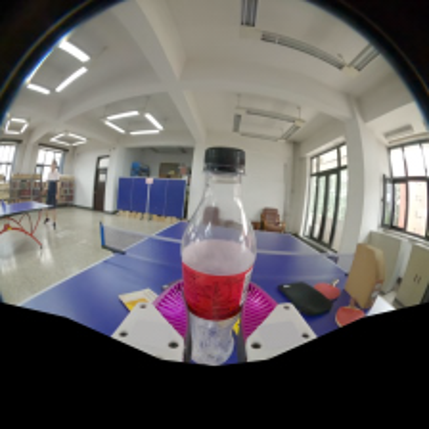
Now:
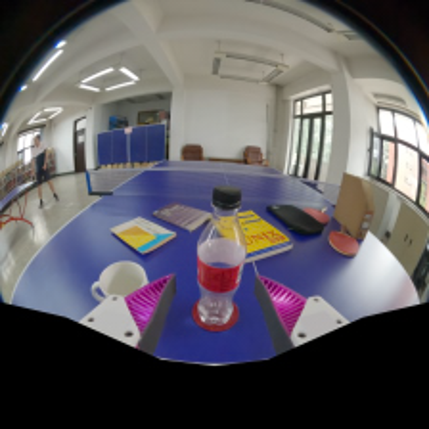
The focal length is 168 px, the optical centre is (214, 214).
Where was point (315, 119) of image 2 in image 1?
[330, 176]
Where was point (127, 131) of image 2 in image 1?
[148, 181]
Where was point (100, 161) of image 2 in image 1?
[119, 206]
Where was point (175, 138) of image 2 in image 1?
[194, 196]
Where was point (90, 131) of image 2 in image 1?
[112, 172]
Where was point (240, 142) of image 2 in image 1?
[258, 204]
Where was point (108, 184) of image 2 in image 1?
[122, 241]
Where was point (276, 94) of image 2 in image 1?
[294, 152]
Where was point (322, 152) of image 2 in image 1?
[338, 210]
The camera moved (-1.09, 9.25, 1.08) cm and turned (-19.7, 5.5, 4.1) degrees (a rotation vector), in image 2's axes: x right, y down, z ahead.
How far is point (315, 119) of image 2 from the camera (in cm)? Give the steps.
Match in image 1: (330, 176)
Lens distortion: too large to triangulate
Estimated depth ≈ 352.8 cm
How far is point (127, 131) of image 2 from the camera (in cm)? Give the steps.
Match in image 1: (148, 181)
Lens distortion: too large to triangulate
Estimated depth ≈ 494.0 cm
